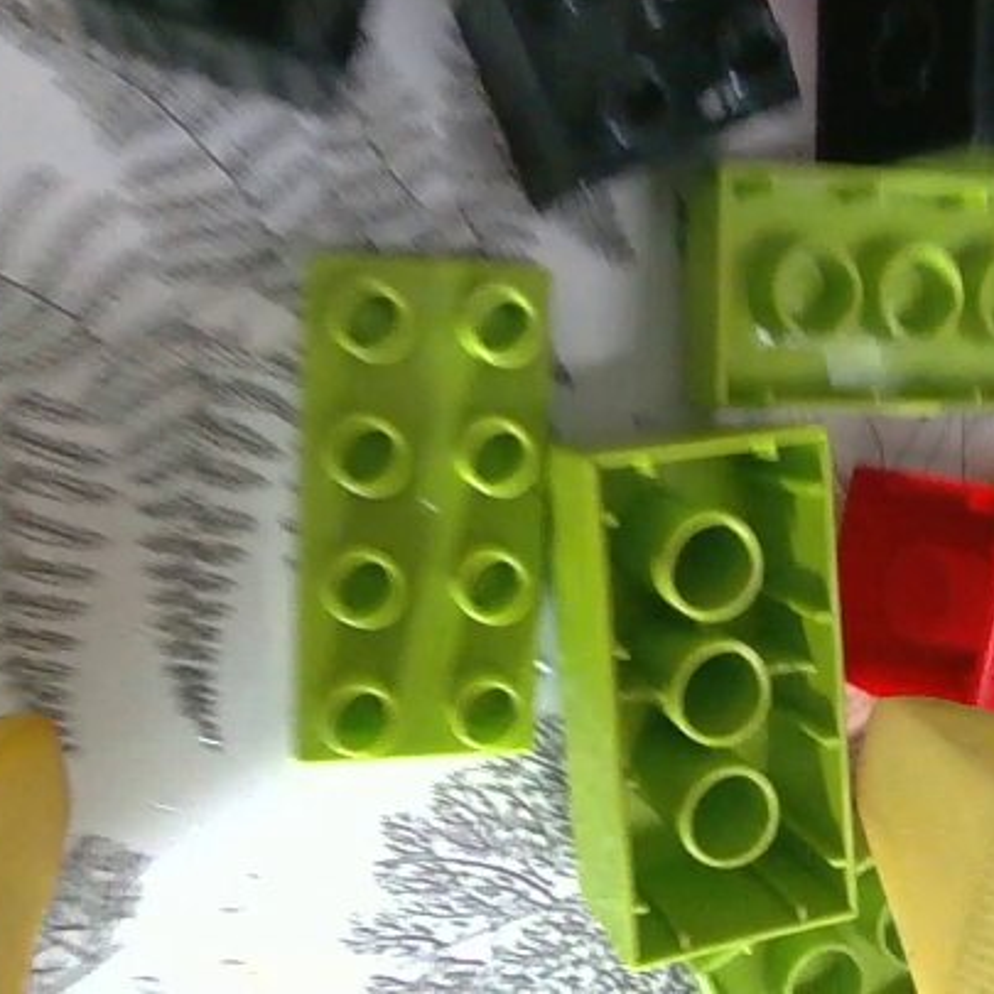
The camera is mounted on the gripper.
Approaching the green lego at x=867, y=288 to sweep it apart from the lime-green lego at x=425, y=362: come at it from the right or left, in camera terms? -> Left.
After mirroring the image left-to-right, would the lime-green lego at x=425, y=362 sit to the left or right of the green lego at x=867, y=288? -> Right.
